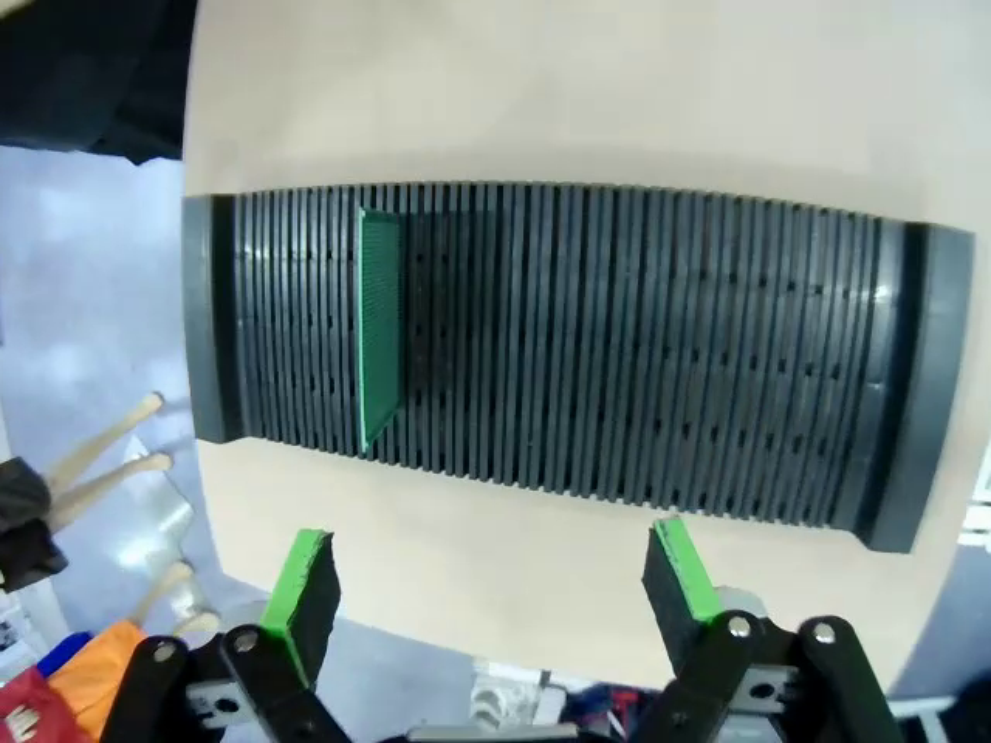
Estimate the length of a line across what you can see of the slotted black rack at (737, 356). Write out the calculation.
Actual size ≈ 17.7 cm
Edges: (539, 488), (588, 187)
Size in pixels = √((588 − 539)² + (488 − 187)²) = 305 px
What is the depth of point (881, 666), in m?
0.308
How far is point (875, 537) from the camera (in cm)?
24.8
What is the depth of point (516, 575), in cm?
36.6
